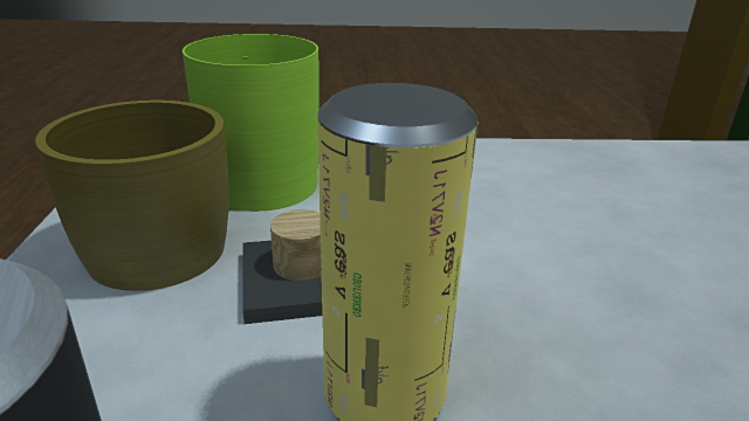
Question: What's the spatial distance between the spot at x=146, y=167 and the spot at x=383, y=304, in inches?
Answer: 5.8 in

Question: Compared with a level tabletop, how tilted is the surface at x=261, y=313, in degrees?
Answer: 88°

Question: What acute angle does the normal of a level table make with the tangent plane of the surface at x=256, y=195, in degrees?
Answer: 3°

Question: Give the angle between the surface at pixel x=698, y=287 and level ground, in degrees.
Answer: 0°

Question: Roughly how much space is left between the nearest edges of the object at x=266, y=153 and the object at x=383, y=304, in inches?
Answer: 6.0 in

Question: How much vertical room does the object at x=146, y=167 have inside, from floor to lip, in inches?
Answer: 2.8 in

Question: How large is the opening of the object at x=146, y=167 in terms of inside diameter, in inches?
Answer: 3.4 in

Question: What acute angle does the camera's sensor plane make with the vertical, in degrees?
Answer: 29°

